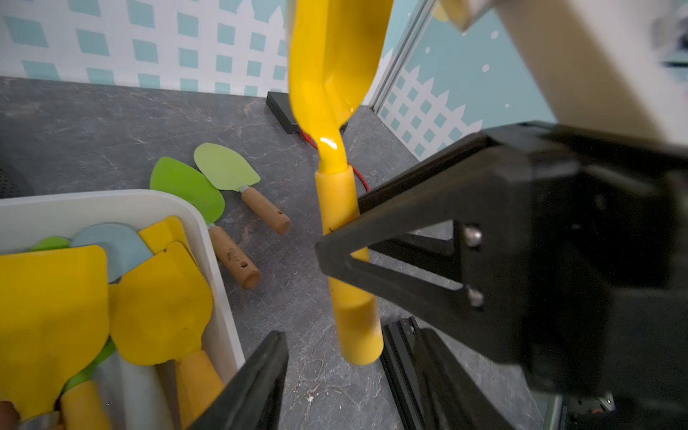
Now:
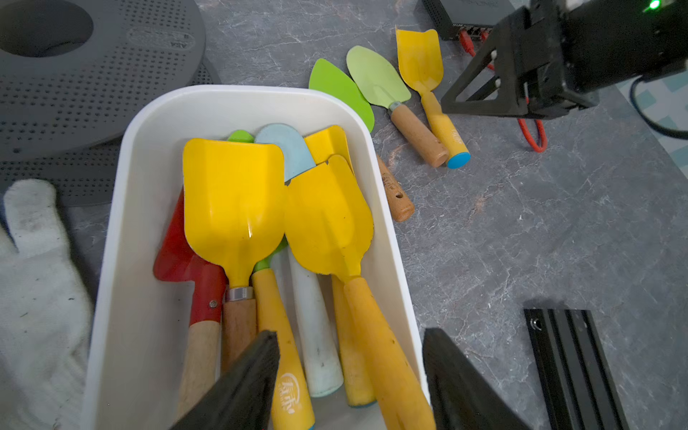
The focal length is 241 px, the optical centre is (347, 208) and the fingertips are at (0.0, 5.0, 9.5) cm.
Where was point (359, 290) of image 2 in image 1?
[194, 364]
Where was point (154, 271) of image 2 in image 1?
out of view
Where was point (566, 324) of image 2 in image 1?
[397, 332]
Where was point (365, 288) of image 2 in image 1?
[202, 360]
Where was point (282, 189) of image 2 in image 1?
[105, 289]
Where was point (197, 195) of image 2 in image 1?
out of view
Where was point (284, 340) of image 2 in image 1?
out of view
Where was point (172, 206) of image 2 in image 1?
out of view
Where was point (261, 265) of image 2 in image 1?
[77, 379]
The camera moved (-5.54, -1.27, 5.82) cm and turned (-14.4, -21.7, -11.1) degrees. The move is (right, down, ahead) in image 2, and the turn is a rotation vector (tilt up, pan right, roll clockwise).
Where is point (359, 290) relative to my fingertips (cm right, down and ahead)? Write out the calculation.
Match in image 1: (194, 364)
Lens distortion: small
With the camera's turn undone = (194, 364) rotated by (14.4, 21.7, 11.1) degrees = (295, 257)
Parallax in x = 295 − 359 = -64 px
Pixels from centre = 295 − 347 = -52 px
Depth = (focal length × move right − pixels from centre × move ahead) ÷ parallax = (241 × (-5.54) − (-52) × 5.82) ÷ (-64) = (-1335.14 − (-302.64)) ÷ (-64) = -1032.5 ÷ (-64) = 16.1 cm
Right of the camera ≈ 0.8 cm
Down from the camera ≈ 5.2 cm
Offset = (right, down, depth) − fingertips = (0.8, 5.2, 16.1) − (0.0, 5.0, 9.5) = (0.8, 0.2, 6.6) cm
If I closed now, would that point be between the fingertips? no
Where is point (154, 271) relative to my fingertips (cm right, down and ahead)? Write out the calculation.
Match in image 1: out of view, so can't triangulate
Depth ≈ 15.4 cm
Right of the camera ≈ -12.4 cm
Down from the camera ≈ 3.8 cm
Offset = (right, down, depth) − fingertips = (-12.4, 3.8, 15.4) − (0.0, 5.0, 9.5) = (-12.4, -1.2, 5.9) cm
If I closed now, would that point be between the fingertips? no
